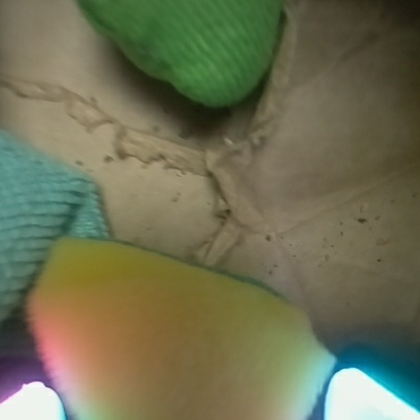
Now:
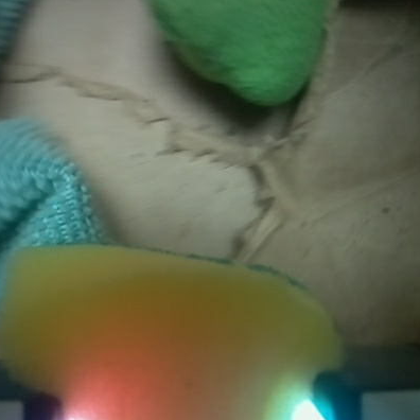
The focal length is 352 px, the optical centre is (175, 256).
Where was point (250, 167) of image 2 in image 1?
[207, 174]
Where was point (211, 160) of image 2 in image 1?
[163, 167]
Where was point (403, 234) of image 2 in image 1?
[381, 247]
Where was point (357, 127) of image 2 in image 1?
[327, 128]
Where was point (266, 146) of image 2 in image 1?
[223, 151]
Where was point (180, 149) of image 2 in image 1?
[129, 154]
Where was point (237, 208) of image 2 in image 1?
[195, 220]
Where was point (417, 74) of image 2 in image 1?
[395, 65]
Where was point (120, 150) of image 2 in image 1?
[62, 157]
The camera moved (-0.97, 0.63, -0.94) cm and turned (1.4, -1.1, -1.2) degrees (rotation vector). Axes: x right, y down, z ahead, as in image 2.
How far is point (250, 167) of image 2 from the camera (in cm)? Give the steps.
In image 1: (207, 174)
Lens distortion: small
With the camera's turn undone = (207, 174) rotated by (-1.4, 1.1, 1.2) degrees = (215, 184)
Parallax in x = 215 - 250 = -35 px
Pixels from centre = 215 - 175 = 40 px
Depth = (focal length * move right - pixels from centre * move ahead) / parallax = (352 * (-0.97) - 40 * (-0.94)) / (-35) = (-341.44 - (-37.6)) / (-35) = -303.84 / (-35) = 8.7 cm
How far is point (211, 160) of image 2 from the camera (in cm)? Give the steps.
In image 1: (163, 167)
Lens distortion: small
With the camera's turn undone = (163, 167) rotated by (-1.4, 1.1, 1.2) degrees = (172, 176)
Parallax in x = 172 - 211 = -39 px
Pixels from centre = 172 - 175 = -3 px
Depth = (focal length * move right - pixels from centre * move ahead) / parallax = (352 * (-0.97) - (-3) * (-0.94)) / (-39) = (-341.44 - 2.82) / (-39) = -344.26 / (-39) = 8.8 cm
